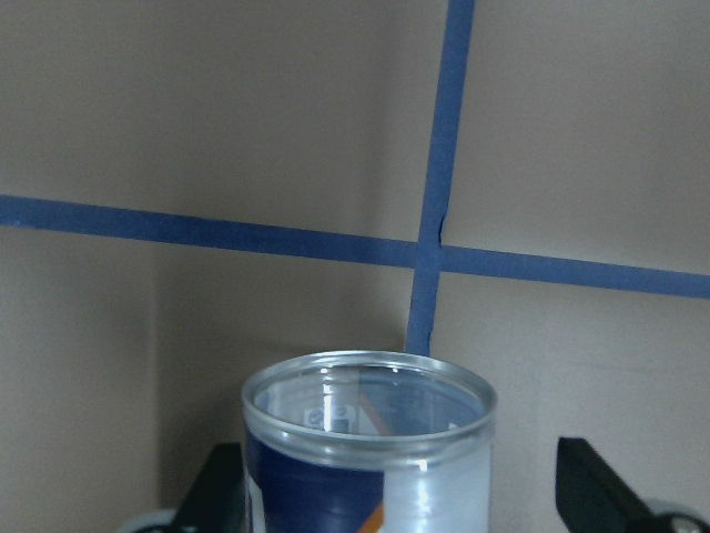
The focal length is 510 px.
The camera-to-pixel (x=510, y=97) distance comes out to 19.2 cm.
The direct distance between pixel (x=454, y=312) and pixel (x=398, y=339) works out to 2.4 cm.
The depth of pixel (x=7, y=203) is 16.7 cm.
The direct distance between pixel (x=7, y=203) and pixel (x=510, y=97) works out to 17.9 cm.
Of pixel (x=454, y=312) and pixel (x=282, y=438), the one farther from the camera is pixel (x=454, y=312).
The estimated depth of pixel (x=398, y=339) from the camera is 19.4 cm.
